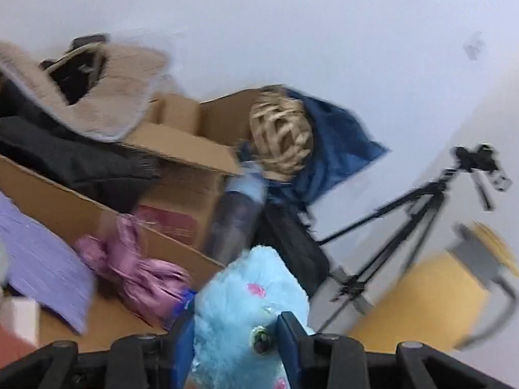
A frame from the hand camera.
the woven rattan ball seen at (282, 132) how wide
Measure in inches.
5.8 in
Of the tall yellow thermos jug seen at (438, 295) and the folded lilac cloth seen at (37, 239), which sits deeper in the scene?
the tall yellow thermos jug
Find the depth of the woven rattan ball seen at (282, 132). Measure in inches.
32.7 in
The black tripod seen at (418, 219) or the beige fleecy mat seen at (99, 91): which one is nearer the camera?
the beige fleecy mat
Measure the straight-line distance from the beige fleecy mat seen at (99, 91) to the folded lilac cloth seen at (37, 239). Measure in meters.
0.275 m
